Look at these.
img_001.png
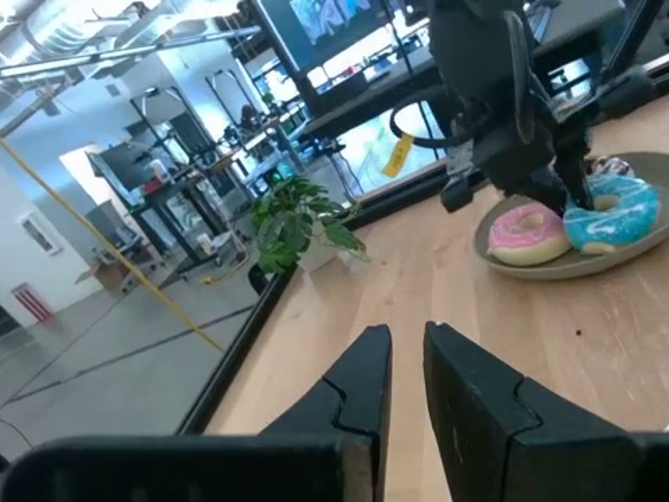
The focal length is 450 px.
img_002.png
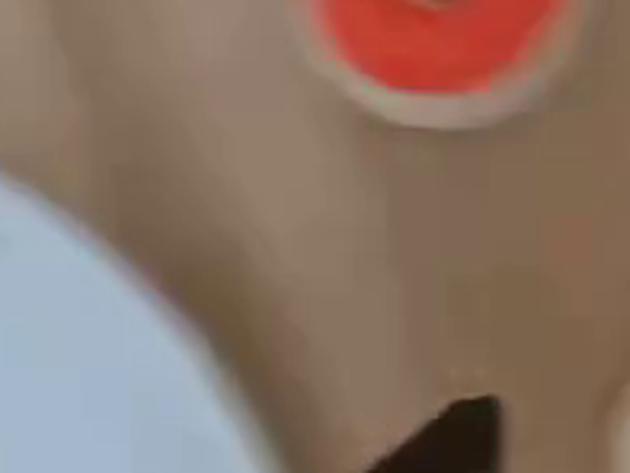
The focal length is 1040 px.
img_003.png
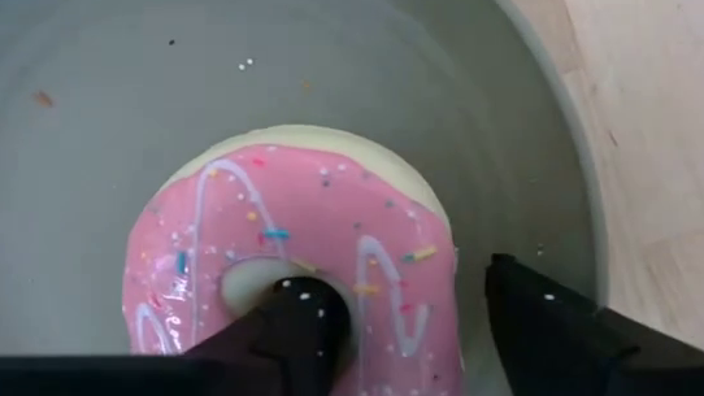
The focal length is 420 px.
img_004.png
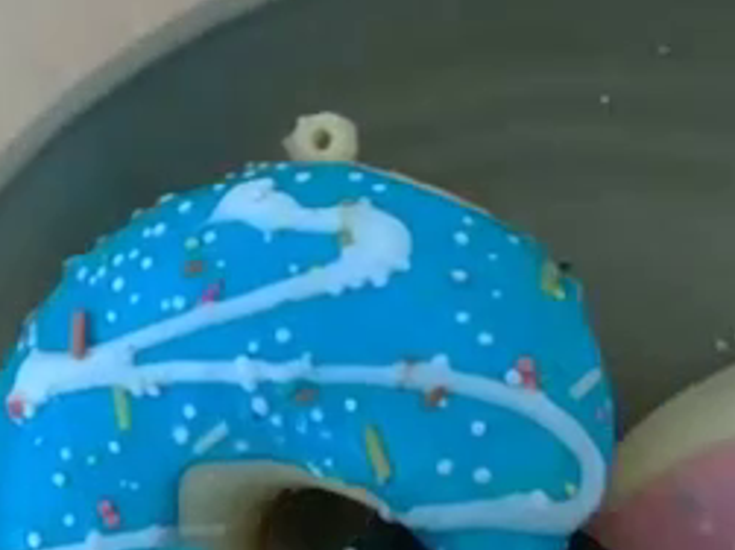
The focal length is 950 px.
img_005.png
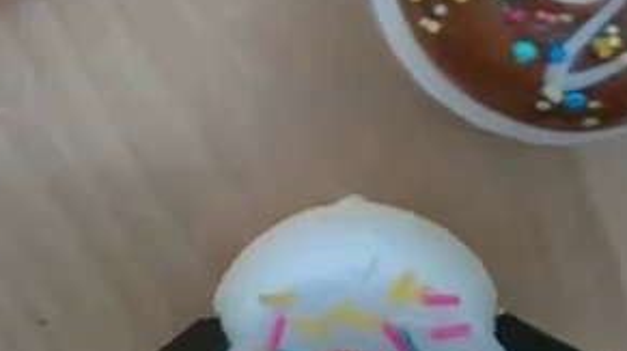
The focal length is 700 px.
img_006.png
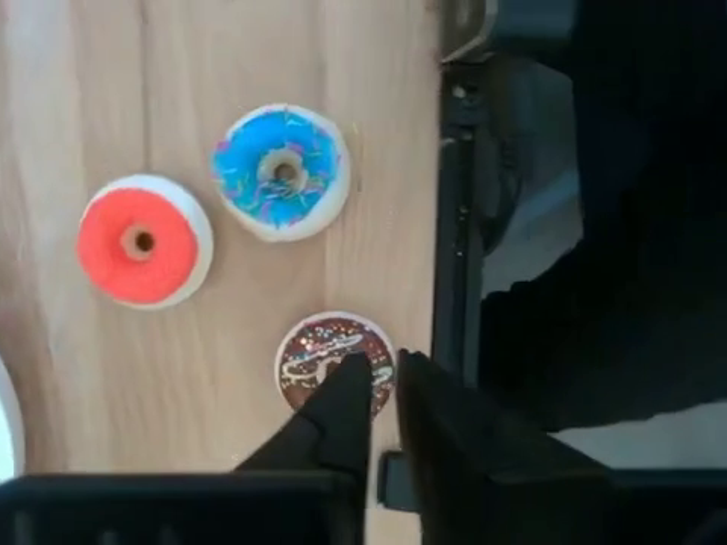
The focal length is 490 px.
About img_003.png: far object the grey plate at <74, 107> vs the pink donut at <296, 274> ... grey plate
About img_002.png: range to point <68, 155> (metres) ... 0.2
